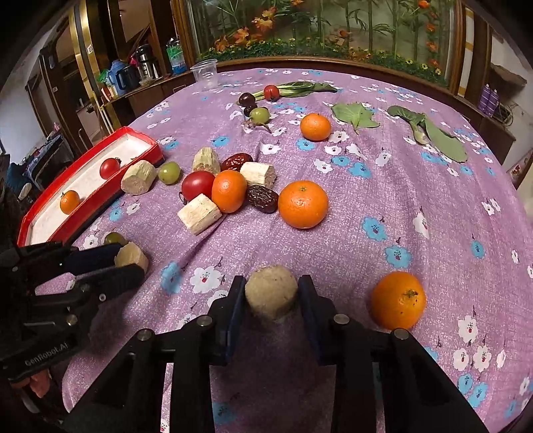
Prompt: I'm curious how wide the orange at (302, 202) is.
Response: 35 millimetres

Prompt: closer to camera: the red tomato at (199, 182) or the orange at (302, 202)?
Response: The orange

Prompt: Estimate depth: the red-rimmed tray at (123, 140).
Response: 301 millimetres

